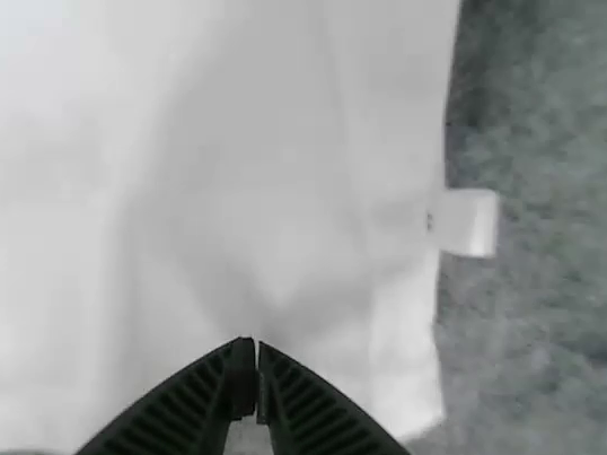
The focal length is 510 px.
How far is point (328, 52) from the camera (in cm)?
11.8
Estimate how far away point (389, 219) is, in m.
0.131
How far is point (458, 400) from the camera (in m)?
0.162
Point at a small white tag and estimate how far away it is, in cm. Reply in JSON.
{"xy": [463, 215], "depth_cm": 13.1}
